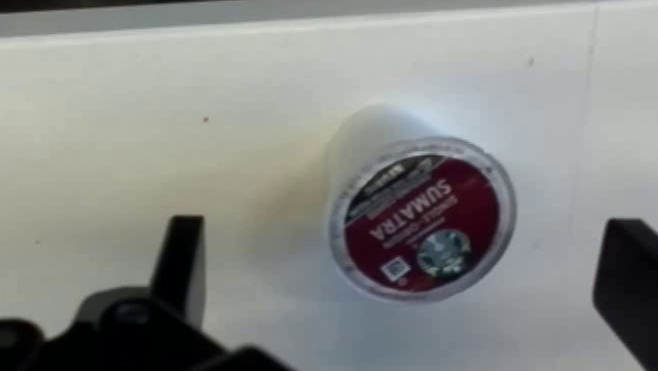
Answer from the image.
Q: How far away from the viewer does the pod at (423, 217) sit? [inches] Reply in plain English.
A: Along the camera's viewing axis, the pod at (423, 217) is 7.6 in out.
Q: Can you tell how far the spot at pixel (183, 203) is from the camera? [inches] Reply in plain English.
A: The spot at pixel (183, 203) lies at roughly 9.1 in from the camera.
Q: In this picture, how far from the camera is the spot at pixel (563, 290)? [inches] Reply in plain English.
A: The distance between the camera and the spot at pixel (563, 290) comes out to 10.4 in.
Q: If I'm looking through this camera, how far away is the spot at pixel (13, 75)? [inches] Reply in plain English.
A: The spot at pixel (13, 75) lies at roughly 8.1 in from the camera.
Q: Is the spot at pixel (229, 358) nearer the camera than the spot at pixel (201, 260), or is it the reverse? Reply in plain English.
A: Between the spot at pixel (229, 358) and the spot at pixel (201, 260), the lens is nearest to the spot at pixel (229, 358).
